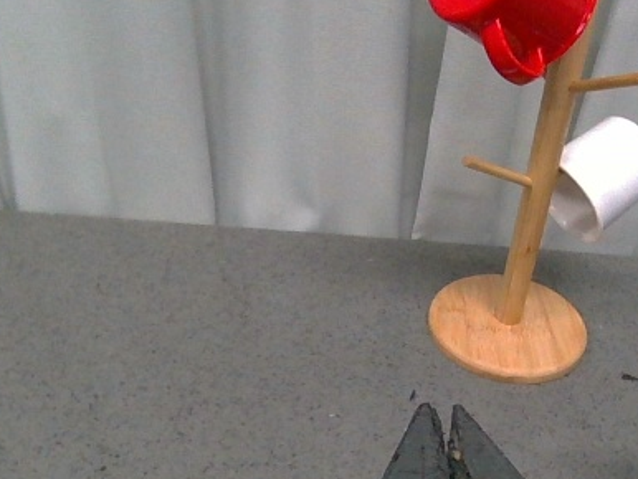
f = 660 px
<question>How far away from the viewer does the surface at (600, 281) sit? Give it in mm.</question>
<answer>That's 604 millimetres.</answer>
<question>Q: distance between the surface at (10, 284) and the surface at (185, 98)? Give it in mm.</question>
<answer>They're about 221 millimetres apart.</answer>
<question>From the surface at (384, 443), how far is the surface at (166, 466)? Give it in mm.</question>
<answer>Close to 141 millimetres.</answer>
<question>Looking at this photo, is the surface at (384, 443) farther from the camera than the surface at (10, 284)? Write 1 for yes and 0 for no.</question>
<answer>0</answer>
<question>Let me know the depth of the surface at (233, 75). Give it in mm.</question>
<answer>Somewhere near 607 millimetres.</answer>
